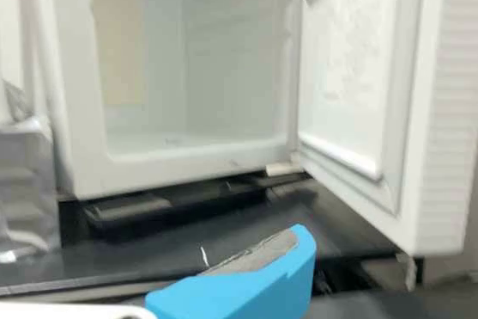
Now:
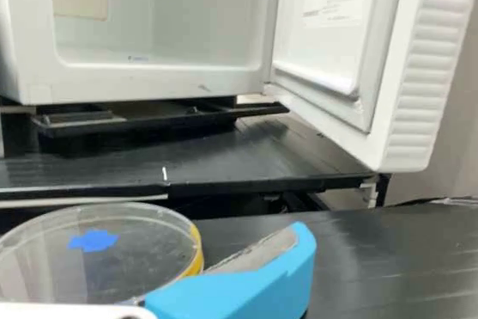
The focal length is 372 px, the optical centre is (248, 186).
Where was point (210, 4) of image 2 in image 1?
[237, 85]
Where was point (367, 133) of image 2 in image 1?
[397, 216]
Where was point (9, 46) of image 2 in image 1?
[66, 148]
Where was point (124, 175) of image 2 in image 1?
[167, 260]
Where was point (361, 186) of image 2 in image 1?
[398, 259]
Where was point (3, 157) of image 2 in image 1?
[59, 248]
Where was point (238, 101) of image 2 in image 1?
[267, 171]
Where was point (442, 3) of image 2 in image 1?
[455, 101]
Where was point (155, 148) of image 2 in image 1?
[193, 227]
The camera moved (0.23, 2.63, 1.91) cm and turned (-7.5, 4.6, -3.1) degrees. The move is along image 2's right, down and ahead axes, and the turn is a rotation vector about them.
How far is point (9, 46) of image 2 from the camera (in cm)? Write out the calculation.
Match in image 1: (66, 148)
Lens distortion: small
Corrected for the turn = (66, 148) rotated by (7.5, -4.6, 3.1) degrees = (26, 84)
Shift in y = 84 − 46 = 38 px
Pixels from centre = 84 − 186 = -102 px
Depth = (focal length × move down − pixels from centre × move ahead) / shift = (372 × 2.63 − (-102) × 1.91) / 38 = (978.36 − (-194.82)) / 38 = 1173.18 / 38 = 30.9 cm
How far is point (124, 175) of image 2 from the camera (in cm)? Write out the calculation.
Match in image 1: (167, 260)
Lens distortion: small
Corrected for the turn = (167, 260) rotated by (7.5, -4.6, 3.1) degrees = (134, 206)
Shift in y = 206 − 175 = 31 px
Pixels from centre = 206 − 186 = 20 px
Depth = (focal length × move down − pixels from centre × move ahead) / shift = (372 × 2.63 − 20 × 1.91) / 31 = (978.36 − 38.2) / 31 = 940.16 / 31 = 30.3 cm
